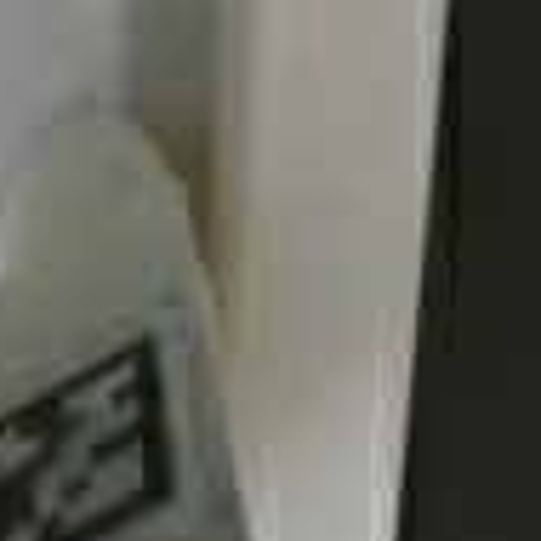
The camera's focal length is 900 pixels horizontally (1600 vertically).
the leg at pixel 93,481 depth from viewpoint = 85mm.
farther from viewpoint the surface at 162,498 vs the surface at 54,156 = The surface at 54,156.
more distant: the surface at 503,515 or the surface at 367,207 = The surface at 503,515.
